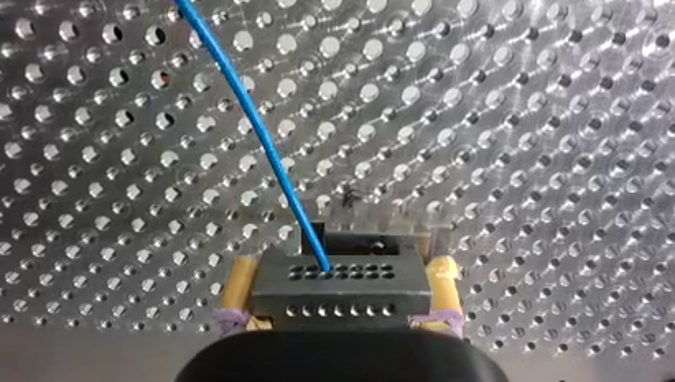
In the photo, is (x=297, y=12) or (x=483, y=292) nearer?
(x=297, y=12)

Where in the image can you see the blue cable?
(257, 132)

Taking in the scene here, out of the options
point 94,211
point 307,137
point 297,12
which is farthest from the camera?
point 94,211

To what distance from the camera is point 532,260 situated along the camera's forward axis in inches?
10.90

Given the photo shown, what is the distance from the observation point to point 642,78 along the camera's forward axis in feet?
0.767

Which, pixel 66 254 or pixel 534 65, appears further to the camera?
pixel 66 254

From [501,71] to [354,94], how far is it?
0.226ft

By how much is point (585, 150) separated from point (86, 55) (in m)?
0.245

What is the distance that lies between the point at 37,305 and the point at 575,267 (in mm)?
314

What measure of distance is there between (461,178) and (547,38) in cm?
7.5

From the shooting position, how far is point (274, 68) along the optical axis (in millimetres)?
233

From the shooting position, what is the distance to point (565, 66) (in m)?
0.232

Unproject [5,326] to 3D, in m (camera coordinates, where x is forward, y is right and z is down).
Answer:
(0.302, -0.204, 0.083)

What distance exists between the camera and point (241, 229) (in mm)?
271

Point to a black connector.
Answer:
(339, 292)

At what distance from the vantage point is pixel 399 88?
23.7 cm

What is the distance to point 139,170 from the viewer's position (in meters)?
0.257

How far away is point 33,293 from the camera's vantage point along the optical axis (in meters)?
0.293

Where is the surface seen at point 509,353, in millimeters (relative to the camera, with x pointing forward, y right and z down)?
(304, 106, 100)
